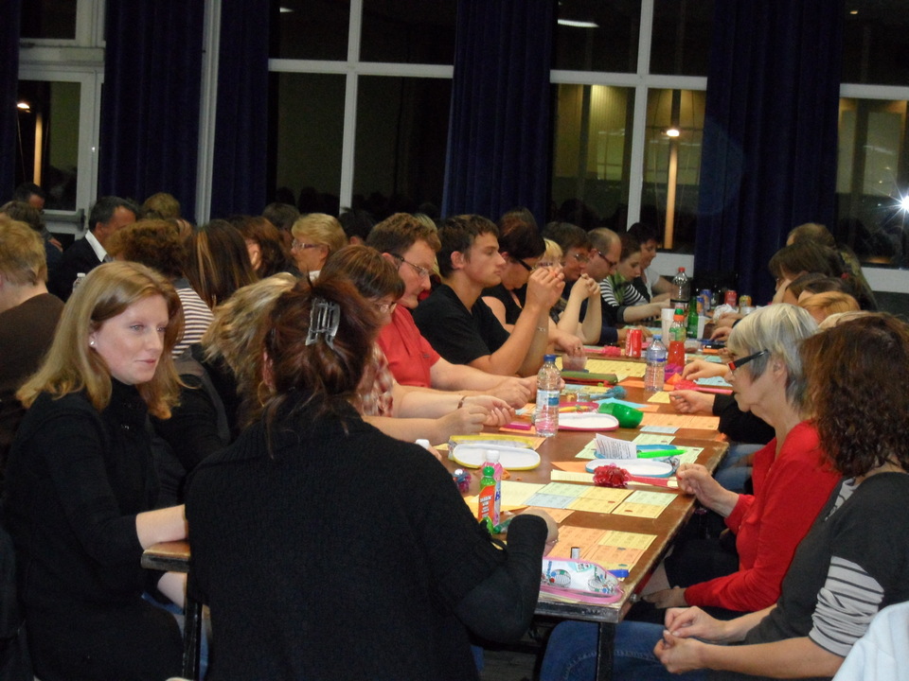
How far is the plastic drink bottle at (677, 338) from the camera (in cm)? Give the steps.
Opposite edges: (678, 309), (675, 367)
Actual span ~ 22.5 cm
Apparent span = sqrt((678 - 675)**2 + (367 - 309)**2) = 58 px
Focal length ~ 1570 px
Distance from the camera = focal length * actual span / apparent span = 1570 * 22.5 / 58 = 609.1 cm
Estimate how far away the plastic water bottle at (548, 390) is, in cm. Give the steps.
Opposite edges: (551, 354), (546, 436)
Actual span ~ 21.6 cm
Apparent span = sqrt((551 - 546)**2 + (436 - 354)**2) = 82 px
Distance from the camera = focal length * actual span / apparent span = 1570 * 21.6 / 82 = 413.6 cm
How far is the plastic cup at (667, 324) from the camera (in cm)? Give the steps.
Opposite edges: (669, 307), (664, 344)
Actual span ~ 17.2 cm
Apparent span = sqrt((669 - 664)**2 + (344 - 307)**2) = 37 px
Distance from the camera = focal length * actual span / apparent span = 1570 * 17.2 / 37 = 729.8 cm
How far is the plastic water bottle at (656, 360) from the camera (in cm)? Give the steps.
Opposite edges: (658, 334), (653, 392)
Actual span ~ 19.5 cm
Apparent span = sqrt((658 - 653)**2 + (392 - 334)**2) = 58 px
Distance from the camera = focal length * actual span / apparent span = 1570 * 19.5 / 58 = 527.8 cm
